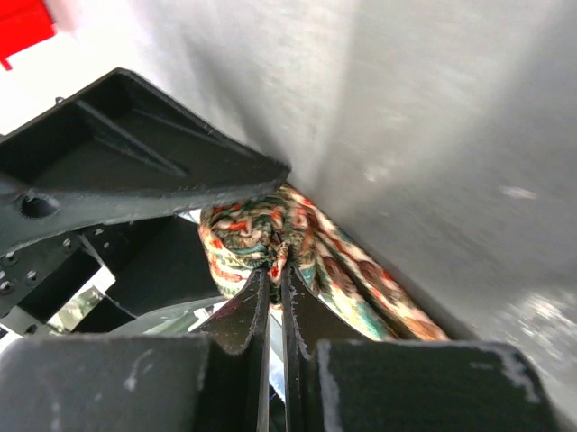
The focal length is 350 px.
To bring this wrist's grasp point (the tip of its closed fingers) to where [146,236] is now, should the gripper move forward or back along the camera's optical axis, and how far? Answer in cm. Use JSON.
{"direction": "forward", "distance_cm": 4.7}

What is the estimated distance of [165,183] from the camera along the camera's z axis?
11.9 cm

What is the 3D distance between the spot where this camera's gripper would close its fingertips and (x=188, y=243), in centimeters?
6.8

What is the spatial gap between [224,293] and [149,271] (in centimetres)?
6.1

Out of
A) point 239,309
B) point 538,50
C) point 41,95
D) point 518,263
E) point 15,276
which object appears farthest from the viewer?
point 41,95

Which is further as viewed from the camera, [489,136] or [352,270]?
[352,270]

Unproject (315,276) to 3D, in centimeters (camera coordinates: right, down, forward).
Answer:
(1.1, 2.3, 13.9)

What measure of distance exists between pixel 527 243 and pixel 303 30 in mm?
68

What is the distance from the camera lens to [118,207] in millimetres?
116

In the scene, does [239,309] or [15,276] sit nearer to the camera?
[239,309]

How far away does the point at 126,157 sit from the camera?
0.127m

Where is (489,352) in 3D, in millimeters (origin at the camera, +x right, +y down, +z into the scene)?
(19, 13, 34)

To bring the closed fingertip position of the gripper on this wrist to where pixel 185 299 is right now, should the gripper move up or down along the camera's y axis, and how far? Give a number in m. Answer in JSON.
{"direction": "down", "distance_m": 0.019}

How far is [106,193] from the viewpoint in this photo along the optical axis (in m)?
0.112

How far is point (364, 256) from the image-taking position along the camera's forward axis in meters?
0.120

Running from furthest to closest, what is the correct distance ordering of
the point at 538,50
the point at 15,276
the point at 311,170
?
the point at 15,276, the point at 311,170, the point at 538,50

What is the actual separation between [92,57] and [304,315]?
0.377 m

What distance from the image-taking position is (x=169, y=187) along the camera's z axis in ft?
0.386

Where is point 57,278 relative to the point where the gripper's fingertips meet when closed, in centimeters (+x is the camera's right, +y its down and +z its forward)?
(-10.8, 0.9, 2.0)

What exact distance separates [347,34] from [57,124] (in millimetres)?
105

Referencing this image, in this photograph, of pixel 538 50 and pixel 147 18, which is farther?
pixel 147 18

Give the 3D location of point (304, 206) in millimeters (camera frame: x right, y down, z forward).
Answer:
(6, -5, 133)

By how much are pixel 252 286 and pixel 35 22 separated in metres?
0.479

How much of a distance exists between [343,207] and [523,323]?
0.189 ft

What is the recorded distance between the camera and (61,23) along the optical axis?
390 millimetres

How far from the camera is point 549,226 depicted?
0.061 m

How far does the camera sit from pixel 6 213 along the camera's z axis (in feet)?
0.345
